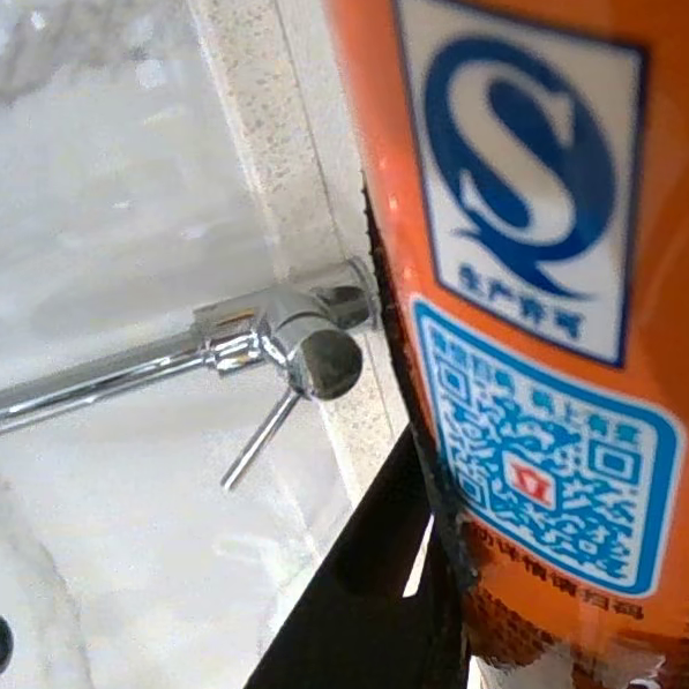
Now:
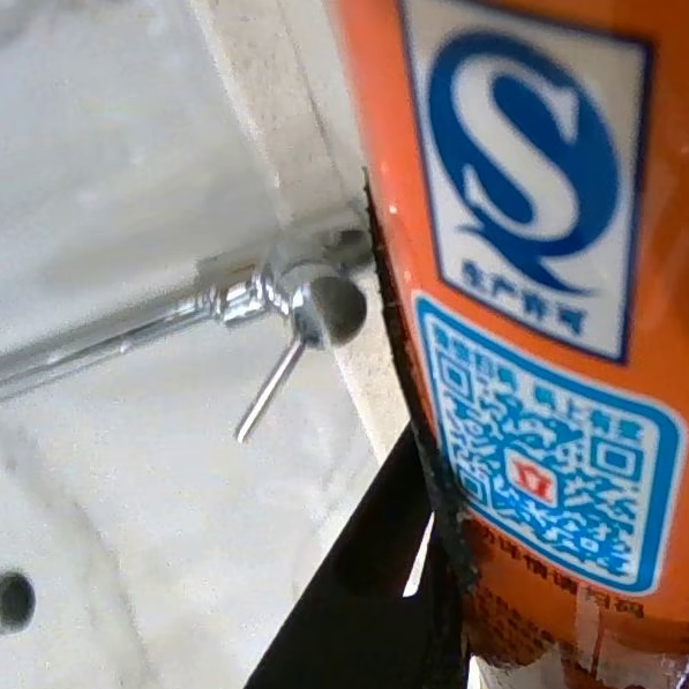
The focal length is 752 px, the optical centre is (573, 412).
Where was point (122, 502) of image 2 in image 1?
[92, 549]
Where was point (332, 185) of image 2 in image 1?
[332, 242]
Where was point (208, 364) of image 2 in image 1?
[192, 411]
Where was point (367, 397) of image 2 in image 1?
[349, 450]
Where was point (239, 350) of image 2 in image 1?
[230, 401]
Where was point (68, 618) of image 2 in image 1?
[20, 670]
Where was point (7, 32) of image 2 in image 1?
[28, 82]
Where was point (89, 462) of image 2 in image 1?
[62, 506]
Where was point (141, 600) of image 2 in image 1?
[100, 652]
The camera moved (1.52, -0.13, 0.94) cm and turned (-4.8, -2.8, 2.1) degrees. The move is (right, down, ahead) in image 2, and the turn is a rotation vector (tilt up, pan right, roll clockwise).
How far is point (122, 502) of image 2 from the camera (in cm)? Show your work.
In image 1: (92, 549)
Lens distortion: too large to triangulate
Depth ≈ 53.8 cm
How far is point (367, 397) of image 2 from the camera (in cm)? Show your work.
In image 1: (349, 450)
Lens distortion: small
With the camera's turn undone = (349, 450) rotated by (4.8, 2.8, -2.1) degrees = (389, 394)
Disparity in x = 389 − 367 = 22 px
Pixels from centre = 389 − 573 = -184 px
Depth = (focal length × move right − pixels from centre × move ahead) ÷ disparity = (752 × 1.52 − (-184) × 0.94) ÷ 22 = (1143.04 − (-172.96)) ÷ 22 = 1316 ÷ 22 = 59.8 cm
